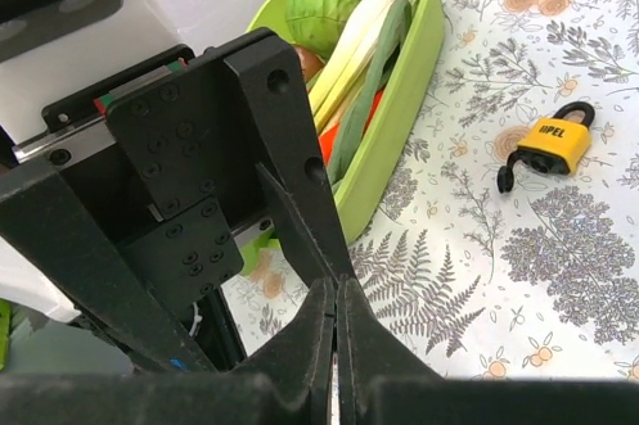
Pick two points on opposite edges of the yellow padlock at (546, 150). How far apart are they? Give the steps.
Real size ≈ 4.7 cm
Edges: (532, 125), (560, 175)
Size in the image = √((560 − 532)² + (175 − 125)²) = 57 px
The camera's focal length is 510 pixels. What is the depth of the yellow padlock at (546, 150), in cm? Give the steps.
Depth = focal length × real size ÷ size in the image = 510 × 4.7 ÷ 57 = 42.1 cm
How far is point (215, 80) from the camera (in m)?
0.16
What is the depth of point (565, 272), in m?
0.38
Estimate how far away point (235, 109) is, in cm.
16.9
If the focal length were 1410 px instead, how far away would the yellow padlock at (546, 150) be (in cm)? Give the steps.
Depth = focal length × real size ÷ size in the image = 1410 × 4.7 ÷ 57 = 116.3 cm
